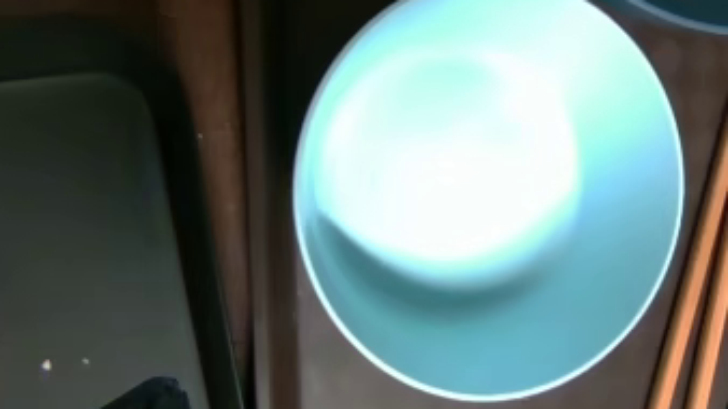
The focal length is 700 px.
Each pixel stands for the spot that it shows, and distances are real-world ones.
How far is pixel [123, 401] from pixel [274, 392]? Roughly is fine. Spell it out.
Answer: One hundred forty-six millimetres
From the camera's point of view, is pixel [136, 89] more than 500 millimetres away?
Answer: Nope
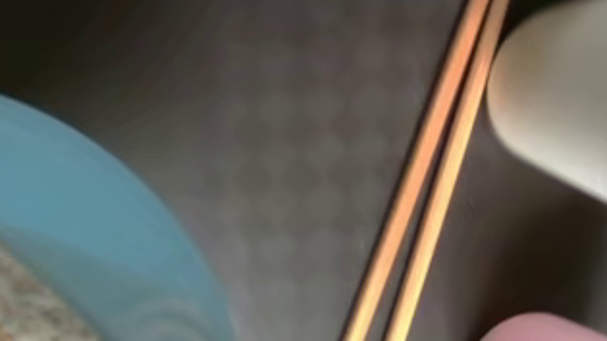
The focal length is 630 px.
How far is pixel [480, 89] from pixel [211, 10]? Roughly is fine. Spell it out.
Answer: One hundred five millimetres
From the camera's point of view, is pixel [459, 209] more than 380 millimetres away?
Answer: Nope
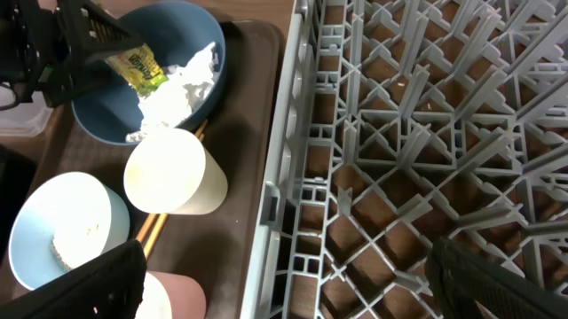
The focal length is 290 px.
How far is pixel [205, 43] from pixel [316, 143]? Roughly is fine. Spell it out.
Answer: One hundred ninety-eight millimetres
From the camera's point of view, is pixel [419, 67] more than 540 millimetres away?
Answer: Nope
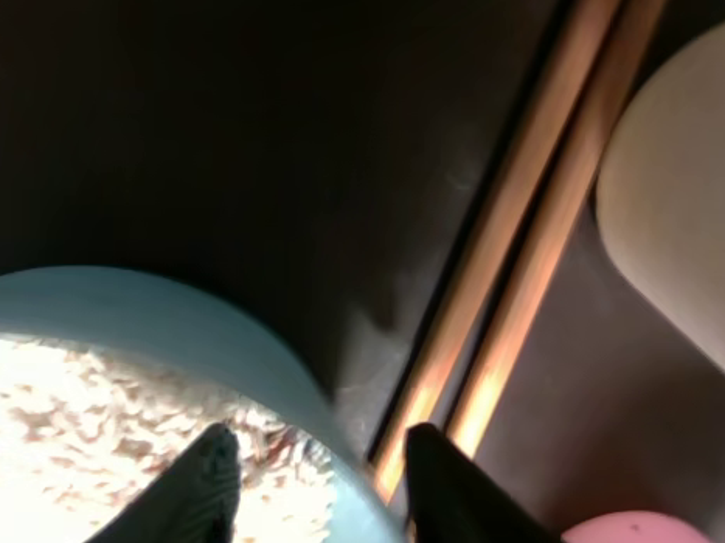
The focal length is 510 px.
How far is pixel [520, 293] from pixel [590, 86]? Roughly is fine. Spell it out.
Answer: Forty-two millimetres
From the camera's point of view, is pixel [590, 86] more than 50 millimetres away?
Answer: Yep
